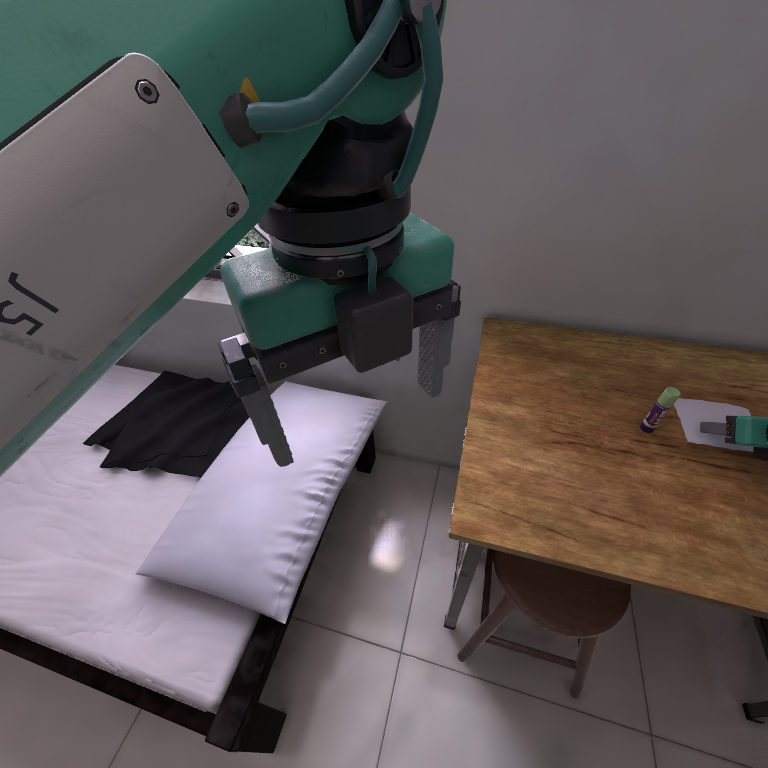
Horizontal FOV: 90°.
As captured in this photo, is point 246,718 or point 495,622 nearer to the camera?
point 246,718

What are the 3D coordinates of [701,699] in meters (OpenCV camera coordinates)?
(0.853, 0.847, 1.025)

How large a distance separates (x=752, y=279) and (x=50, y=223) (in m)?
1.103

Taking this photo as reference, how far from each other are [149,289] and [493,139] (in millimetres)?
829

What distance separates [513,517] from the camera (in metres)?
0.626

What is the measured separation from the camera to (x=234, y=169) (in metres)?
0.100

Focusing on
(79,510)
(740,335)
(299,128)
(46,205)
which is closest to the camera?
(46,205)

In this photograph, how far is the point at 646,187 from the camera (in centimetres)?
72.6

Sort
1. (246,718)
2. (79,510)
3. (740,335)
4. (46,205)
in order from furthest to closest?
(79,510) > (740,335) > (246,718) > (46,205)

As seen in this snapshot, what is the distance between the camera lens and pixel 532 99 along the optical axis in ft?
2.236

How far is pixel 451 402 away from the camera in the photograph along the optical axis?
4.223 feet

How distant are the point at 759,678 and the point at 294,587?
1.298 meters

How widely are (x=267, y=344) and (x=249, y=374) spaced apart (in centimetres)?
3.0

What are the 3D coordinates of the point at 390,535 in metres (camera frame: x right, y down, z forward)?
(0.023, 0.544, 1.371)

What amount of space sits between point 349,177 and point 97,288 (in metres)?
0.086

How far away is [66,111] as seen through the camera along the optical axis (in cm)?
7.4

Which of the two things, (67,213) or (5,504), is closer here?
(67,213)

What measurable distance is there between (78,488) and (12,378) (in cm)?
139.4

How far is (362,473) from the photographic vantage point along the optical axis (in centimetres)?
155.5

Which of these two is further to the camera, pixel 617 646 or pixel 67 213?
pixel 617 646

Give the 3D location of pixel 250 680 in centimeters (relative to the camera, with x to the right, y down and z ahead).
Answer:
(-28.5, 63.3, 81.5)

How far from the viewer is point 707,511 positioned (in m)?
0.620

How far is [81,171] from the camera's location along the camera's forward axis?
77 millimetres
